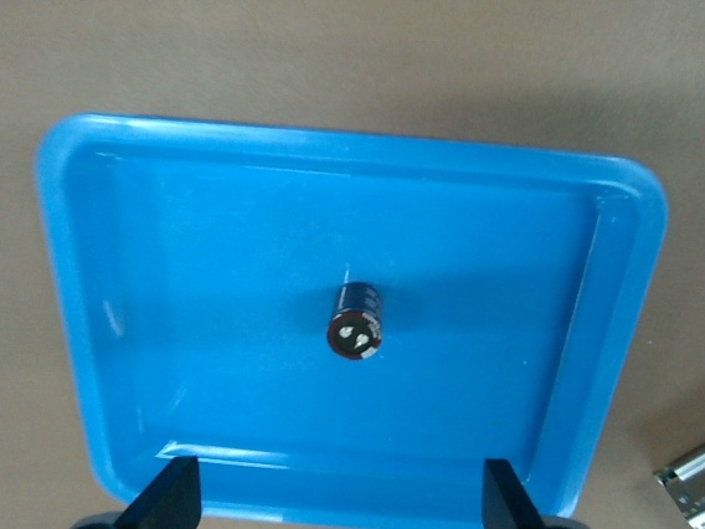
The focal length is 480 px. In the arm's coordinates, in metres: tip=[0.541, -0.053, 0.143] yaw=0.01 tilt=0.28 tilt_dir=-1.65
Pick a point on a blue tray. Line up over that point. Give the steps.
Blue tray: pixel (206, 241)
Where the gripper would land: (356, 349)
Gap right in the picture ≈ -0.092 m
Gap up in the picture ≈ 0.050 m
Picture right, in the arm's axes = (cos(yaw), sin(yaw)) = (cos(0.01), sin(0.01)) = (1.000, 0.010)
Picture up, in the arm's axes = (-sin(yaw), cos(yaw)) = (-0.010, 1.000)
Move = gap right * picture right + gap up * picture up = -0.092 * (1.000, 0.010) + 0.050 * (-0.010, 1.000) = (-0.092, 0.049) m
New position = tip + move = (0.541, -0.053) + (-0.092, 0.049) = (0.449, -0.004) m
Distance to move = sqrt((-0.092)^2 + 0.049^2) = 0.104 m
Already lined up (within 0.02 m)? 0.104 >= 0.02, so no
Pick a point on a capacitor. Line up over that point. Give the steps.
Capacitor: pixel (355, 325)
Where the gripper would land: (356, 349)
Gap right in the picture ≈ 0.000 m
Gap up in the picture ≈ 0.014 m
Picture right, in the arm's axes = (cos(yaw), sin(yaw)) = (cos(0.01), sin(0.01)) = (1.000, 0.010)
Picture up, in the arm's axes = (-sin(yaw), cos(yaw)) = (-0.010, 1.000)
Move = gap right * picture right + gap up * picture up = 0.000 * (1.000, 0.010) + 0.014 * (-0.010, 1.000) = (0.000, 0.014) m
New position = tip + move = (0.541, -0.053) + (0.000, 0.014) = (0.541, -0.039) m
Distance to move = sqrt(0.000^2 + 0.014^2) = 0.014 m
Already lined up (within 0.02 m)? 0.014 < 0.02, so yes
